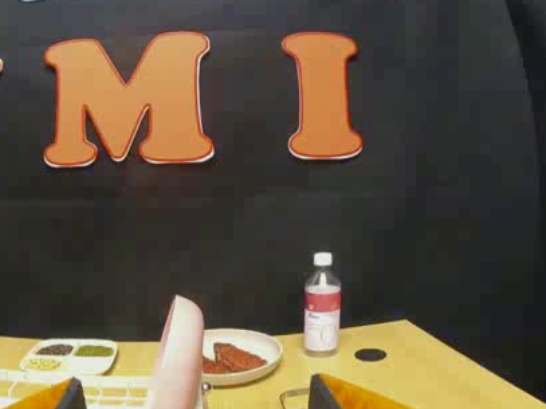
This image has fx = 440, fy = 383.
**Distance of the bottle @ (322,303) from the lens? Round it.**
roughly 66 cm

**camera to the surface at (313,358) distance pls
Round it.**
roughly 66 cm

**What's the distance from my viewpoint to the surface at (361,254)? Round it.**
roughly 87 cm

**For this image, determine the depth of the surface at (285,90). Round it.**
roughly 85 cm

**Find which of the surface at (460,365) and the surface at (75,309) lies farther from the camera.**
the surface at (75,309)

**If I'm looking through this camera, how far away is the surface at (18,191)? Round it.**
roughly 79 cm

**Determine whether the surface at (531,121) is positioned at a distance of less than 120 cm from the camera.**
yep

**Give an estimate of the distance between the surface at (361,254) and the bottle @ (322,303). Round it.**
roughly 24 cm

